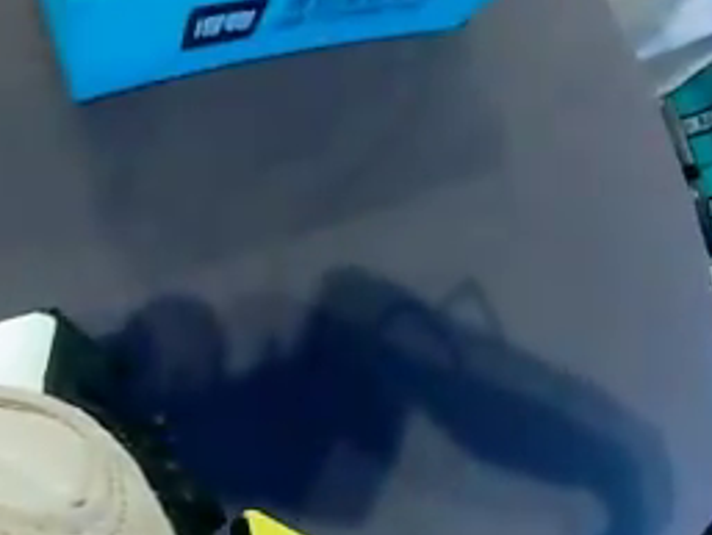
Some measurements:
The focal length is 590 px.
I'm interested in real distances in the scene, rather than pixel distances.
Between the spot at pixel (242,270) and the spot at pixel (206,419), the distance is 11.0 centimetres.
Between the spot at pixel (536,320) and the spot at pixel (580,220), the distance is 12.3 centimetres.
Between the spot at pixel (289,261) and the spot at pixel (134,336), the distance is 12.6 centimetres.
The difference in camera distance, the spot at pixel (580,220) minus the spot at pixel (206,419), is 18.3 centimetres.
